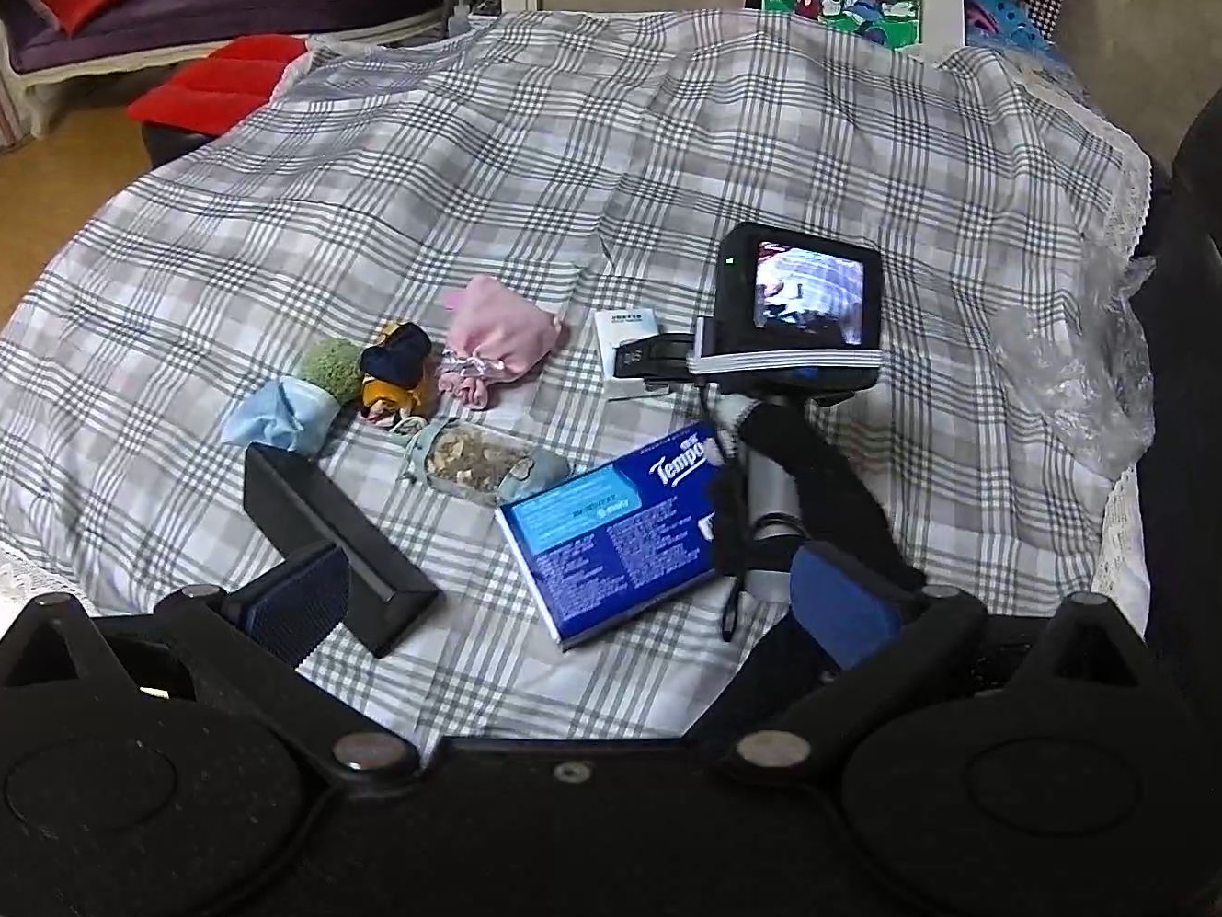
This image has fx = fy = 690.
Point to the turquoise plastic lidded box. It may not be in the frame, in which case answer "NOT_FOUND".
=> NOT_FOUND
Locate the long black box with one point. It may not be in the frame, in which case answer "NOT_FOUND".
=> (371, 593)
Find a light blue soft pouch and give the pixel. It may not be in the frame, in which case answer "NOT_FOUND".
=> (281, 415)
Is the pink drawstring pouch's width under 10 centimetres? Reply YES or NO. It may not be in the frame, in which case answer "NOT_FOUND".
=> YES.
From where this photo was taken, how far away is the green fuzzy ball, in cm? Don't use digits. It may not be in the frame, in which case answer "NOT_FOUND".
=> Fifty-two centimetres.
